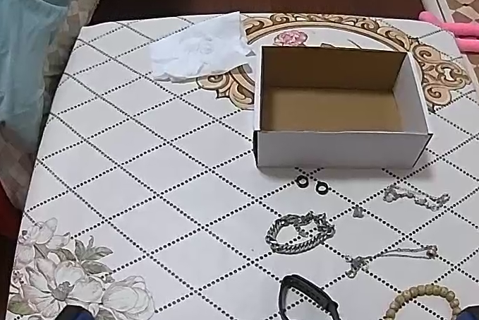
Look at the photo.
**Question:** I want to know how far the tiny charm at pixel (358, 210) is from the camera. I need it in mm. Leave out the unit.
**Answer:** 456

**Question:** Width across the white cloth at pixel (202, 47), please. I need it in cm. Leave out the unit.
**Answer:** 13.2

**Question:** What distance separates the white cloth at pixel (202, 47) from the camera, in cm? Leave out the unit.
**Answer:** 55.5

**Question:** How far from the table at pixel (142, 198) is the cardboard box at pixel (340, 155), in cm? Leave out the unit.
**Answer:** 21.7

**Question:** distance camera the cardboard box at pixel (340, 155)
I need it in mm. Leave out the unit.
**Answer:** 455

